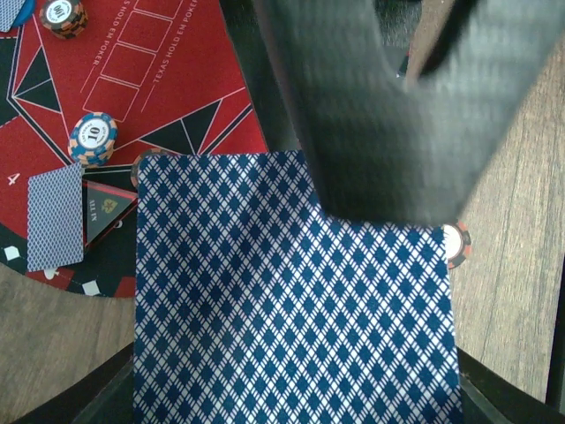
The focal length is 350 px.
how far between the surface at (25, 257) and the surface at (159, 79)
19.5 centimetres
how far past the surface at (432, 398) is the surface at (90, 311), depth-wise
22.0 centimetres
How far back from the lens is the surface at (159, 79)?
31.5 centimetres
What's the distance to the surface at (126, 147) from the camera position?
30.5 centimetres
Please identify which of the surface at (25, 257) and the surface at (282, 281) is nearest the camera.
the surface at (282, 281)
How far is it from the surface at (282, 281) over to the surface at (90, 311)?
27.4 centimetres
i need the depth for the surface at (91, 92)
32.1 centimetres
